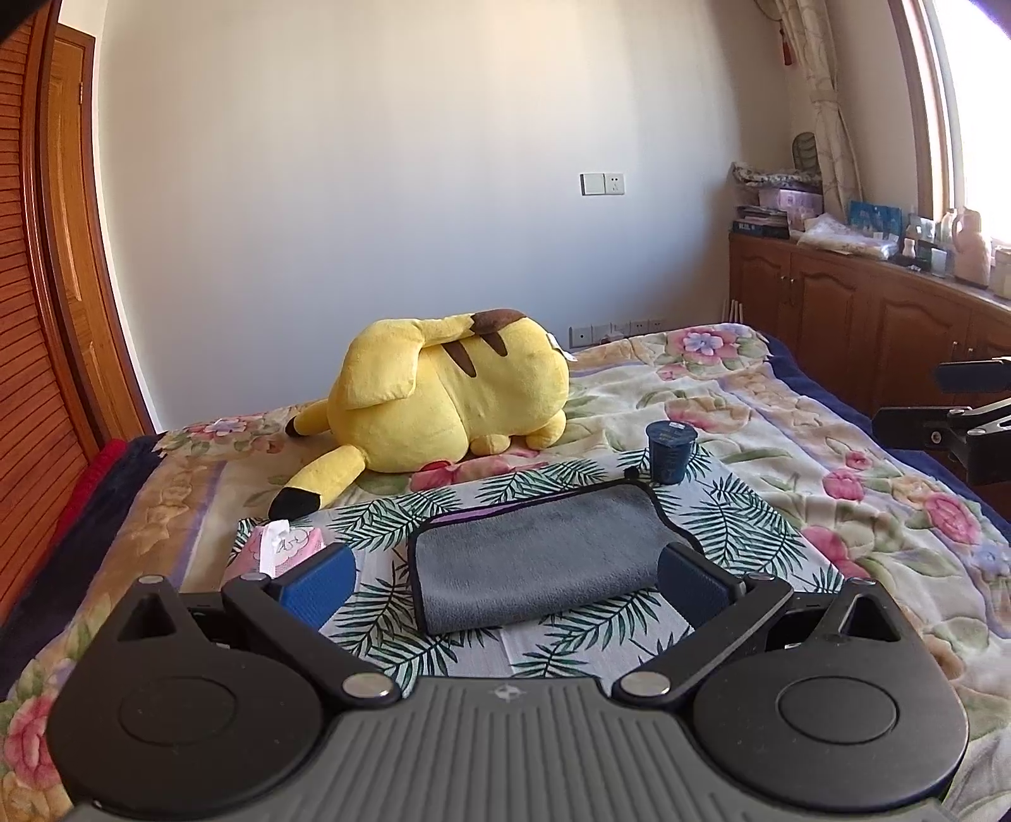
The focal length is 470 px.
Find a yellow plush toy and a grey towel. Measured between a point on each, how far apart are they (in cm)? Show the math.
Yellow plush toy: pixel (441, 392), depth ~ 69.4 cm
Grey towel: pixel (538, 562), depth ~ 47.8 cm
Gap across the image ~ 23.6 cm
Depth gap = 69.4 - 47.8 = 21.6 cm
Distance = sqrt(gap across the image**2 + depth gap**2) = sqrt(23.6**2 + 21.6**2) = 32.0 cm
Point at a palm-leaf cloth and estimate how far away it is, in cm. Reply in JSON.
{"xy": [726, 525], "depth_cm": 51.2}
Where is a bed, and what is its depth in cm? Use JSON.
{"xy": [746, 404], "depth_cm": 80.7}
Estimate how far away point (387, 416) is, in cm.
65.6
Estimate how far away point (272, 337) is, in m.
1.566
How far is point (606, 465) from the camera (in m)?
0.654
